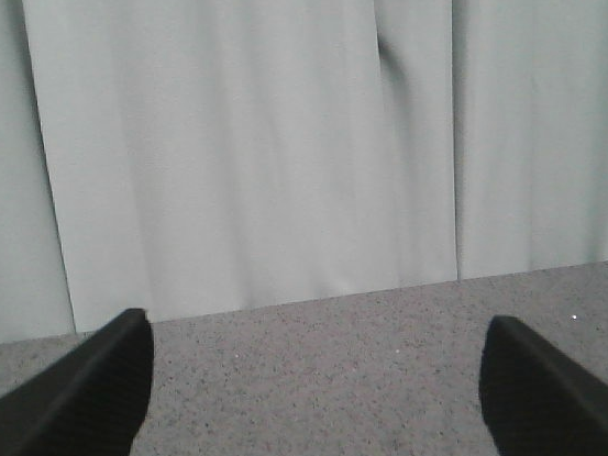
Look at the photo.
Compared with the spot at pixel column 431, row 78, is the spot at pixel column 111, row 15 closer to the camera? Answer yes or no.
Yes
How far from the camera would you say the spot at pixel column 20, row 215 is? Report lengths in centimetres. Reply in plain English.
The camera sees the spot at pixel column 20, row 215 at a depth of 54.2 cm.
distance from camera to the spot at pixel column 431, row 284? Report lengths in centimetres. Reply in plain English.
The spot at pixel column 431, row 284 has a depth from the camera of 65.1 cm.
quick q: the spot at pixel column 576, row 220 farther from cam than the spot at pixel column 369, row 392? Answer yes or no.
Yes
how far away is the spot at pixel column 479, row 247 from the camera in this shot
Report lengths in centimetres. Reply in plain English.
The estimated depth of the spot at pixel column 479, row 247 from the camera is 64.3 cm.
